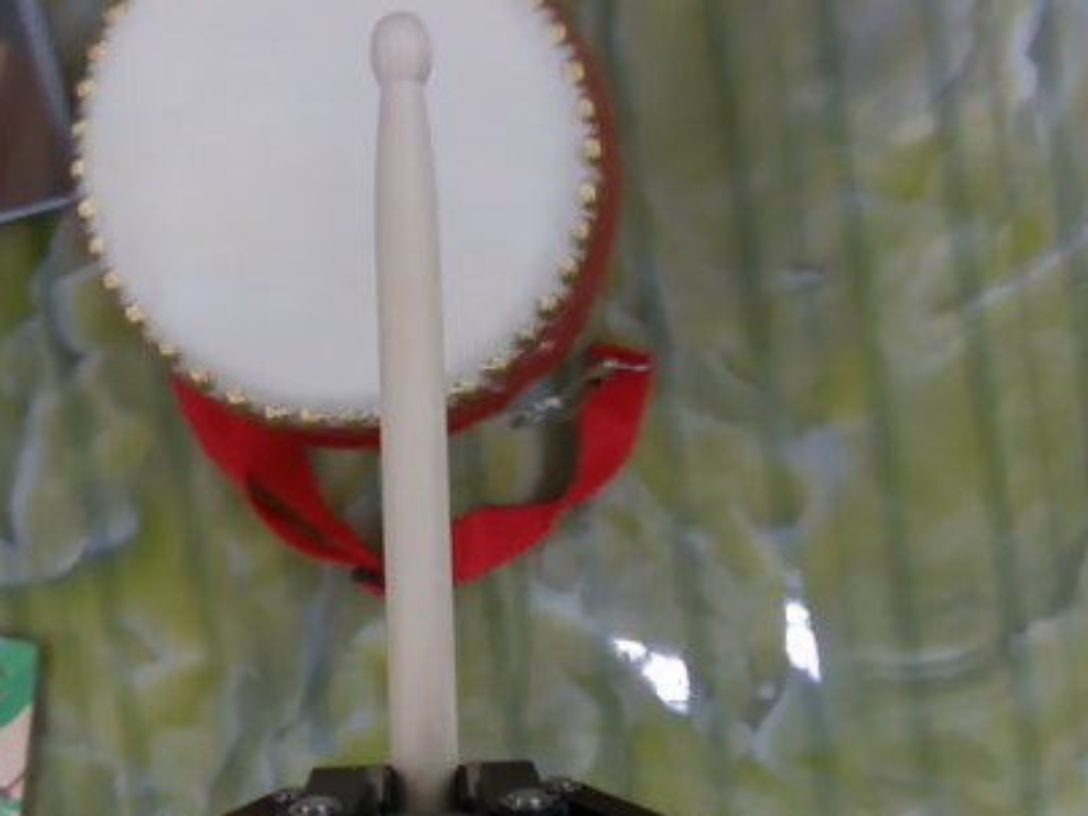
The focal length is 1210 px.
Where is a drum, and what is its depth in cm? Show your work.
Position in the image: (232, 90)
Opposite edges: (130, 317), (575, 39)
Size in the image = √((575 - 130)² + (317 - 39)²) = 525 px
Real size ≈ 16.4 cm
Distance = focal length × real size / size in the image = 1210 × 16.4 / 525 = 37.8 cm
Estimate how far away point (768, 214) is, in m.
0.47
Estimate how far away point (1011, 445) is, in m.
0.47
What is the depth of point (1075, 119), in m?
0.46
